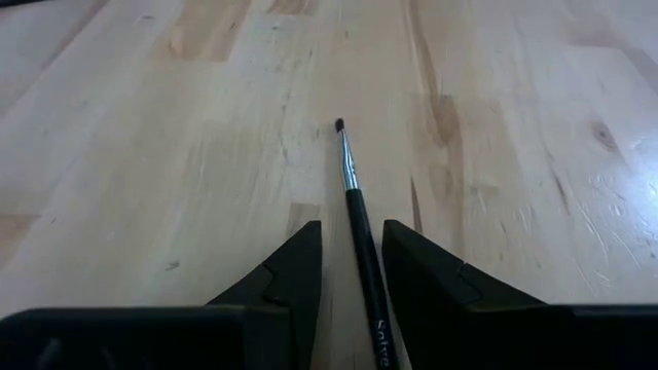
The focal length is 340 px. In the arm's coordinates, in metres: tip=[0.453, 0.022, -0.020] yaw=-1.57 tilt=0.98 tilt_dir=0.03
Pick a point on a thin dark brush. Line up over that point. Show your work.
Thin dark brush: pixel (355, 210)
Going straight down, the gripper lands at: (359, 239)
Offset right in the image ≈ -0.002 m
Offset up in the image ≈ 0.006 m
Image right, in the arm's axes = (cos(yaw), sin(yaw)) = (cos(-1.57), sin(-1.57)) = (0.001, -1.000)
Image up, in the arm's axes = (-sin(yaw), cos(yaw)) = (1.000, 0.001)
Move = offset right * image right + offset up * image up = -0.002 * (0.001, -1.000) + 0.006 * (1.000, 0.001) = (0.006, 0.002) m
Goal = tip + move = (0.453, 0.022) + (0.006, 0.002) = (0.459, 0.024) m
Distance to move = sqrt(0.006^2 + 0.002^2) = 0.006 m
Lined up before the move (within 0.02 m)? 0.006 < 0.02, so yes
